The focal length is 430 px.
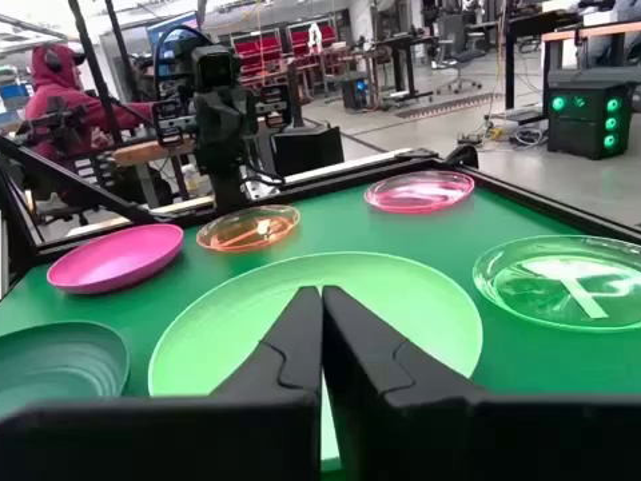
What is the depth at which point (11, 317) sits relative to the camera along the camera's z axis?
523 mm

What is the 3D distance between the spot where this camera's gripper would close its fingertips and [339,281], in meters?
0.324

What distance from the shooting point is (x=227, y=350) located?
362 millimetres

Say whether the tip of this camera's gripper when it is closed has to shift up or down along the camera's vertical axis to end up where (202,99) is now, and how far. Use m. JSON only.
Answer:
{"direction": "up", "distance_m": 0.194}

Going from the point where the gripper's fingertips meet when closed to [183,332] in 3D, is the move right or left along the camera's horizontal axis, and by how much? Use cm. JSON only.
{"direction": "left", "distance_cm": 12.0}

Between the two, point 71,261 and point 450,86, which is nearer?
point 71,261

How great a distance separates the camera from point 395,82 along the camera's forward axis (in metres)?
5.462

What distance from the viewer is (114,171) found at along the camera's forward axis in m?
2.008

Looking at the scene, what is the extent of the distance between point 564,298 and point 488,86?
559.5 centimetres

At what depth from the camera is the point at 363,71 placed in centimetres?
553.4

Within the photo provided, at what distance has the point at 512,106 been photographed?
444.0 centimetres

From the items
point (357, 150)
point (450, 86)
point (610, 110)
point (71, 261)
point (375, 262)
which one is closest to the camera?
point (375, 262)

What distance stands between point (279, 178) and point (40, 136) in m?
1.525

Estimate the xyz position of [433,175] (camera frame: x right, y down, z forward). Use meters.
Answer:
(0.178, -0.103, 0.708)

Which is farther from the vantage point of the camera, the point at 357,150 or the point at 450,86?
the point at 450,86

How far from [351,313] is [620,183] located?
335.3cm

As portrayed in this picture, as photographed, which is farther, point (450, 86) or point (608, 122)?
point (450, 86)

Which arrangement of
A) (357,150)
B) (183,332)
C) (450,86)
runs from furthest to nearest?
(450,86) → (357,150) → (183,332)

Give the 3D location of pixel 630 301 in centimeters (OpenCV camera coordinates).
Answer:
(24.6, 4.8, 36.5)

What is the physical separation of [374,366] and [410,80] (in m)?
5.799

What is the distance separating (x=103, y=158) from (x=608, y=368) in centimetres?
211.0

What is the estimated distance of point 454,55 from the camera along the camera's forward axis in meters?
5.216

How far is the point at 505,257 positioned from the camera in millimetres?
456

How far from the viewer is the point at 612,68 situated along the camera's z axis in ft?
11.165

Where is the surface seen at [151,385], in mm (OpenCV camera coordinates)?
(-121, 104, 301)

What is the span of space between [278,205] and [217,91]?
0.816 feet

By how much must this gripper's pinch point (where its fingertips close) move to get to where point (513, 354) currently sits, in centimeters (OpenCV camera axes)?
(14.0, 6.5, 22.0)
